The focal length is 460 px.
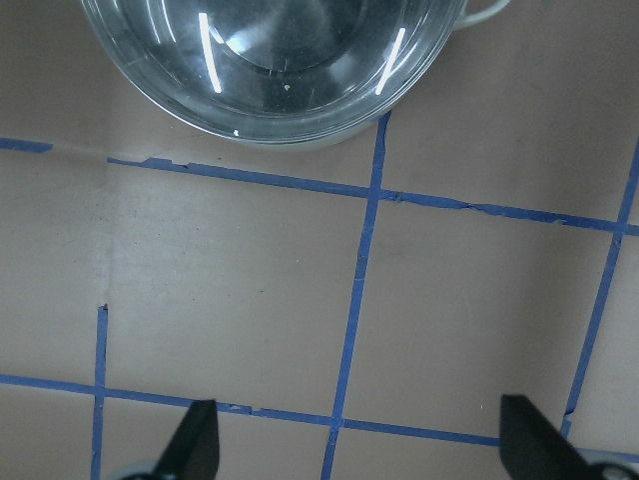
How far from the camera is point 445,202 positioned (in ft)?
1.42

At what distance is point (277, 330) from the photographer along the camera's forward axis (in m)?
0.46

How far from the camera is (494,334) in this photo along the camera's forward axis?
1.507 ft

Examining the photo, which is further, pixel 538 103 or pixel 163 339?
pixel 163 339

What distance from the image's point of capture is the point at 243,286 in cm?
45.0

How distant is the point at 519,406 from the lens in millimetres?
132

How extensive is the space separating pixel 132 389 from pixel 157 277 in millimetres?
124

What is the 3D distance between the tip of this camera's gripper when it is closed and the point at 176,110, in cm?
21.9

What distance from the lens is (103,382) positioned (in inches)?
18.52

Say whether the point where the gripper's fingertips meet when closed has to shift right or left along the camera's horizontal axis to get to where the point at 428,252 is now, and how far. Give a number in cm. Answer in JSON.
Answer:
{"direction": "right", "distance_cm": 8.8}

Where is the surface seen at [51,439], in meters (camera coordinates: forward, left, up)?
(0.482, 0.288, -0.213)

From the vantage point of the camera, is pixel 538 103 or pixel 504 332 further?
pixel 504 332

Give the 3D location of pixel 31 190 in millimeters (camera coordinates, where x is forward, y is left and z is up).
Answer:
(433, 277, 44)

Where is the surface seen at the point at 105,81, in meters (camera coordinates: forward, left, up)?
(0.414, 0.198, 0.140)

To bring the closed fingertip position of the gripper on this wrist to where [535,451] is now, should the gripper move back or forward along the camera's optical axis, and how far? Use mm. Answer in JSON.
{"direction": "back", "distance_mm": 40}

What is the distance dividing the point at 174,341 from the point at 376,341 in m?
0.20

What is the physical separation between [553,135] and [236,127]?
11.61 inches

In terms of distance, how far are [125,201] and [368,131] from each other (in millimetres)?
237

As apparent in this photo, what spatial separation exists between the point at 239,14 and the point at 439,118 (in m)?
0.19

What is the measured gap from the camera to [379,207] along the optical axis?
0.43 meters

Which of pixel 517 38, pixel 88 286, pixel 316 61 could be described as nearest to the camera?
pixel 316 61

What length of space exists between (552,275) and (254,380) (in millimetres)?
313

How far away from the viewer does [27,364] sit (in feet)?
1.53

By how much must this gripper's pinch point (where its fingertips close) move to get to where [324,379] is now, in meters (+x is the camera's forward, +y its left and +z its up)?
(0.310, 0.011, -0.085)

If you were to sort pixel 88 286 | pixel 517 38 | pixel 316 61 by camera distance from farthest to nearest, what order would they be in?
pixel 88 286
pixel 517 38
pixel 316 61

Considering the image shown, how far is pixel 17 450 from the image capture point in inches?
19.10
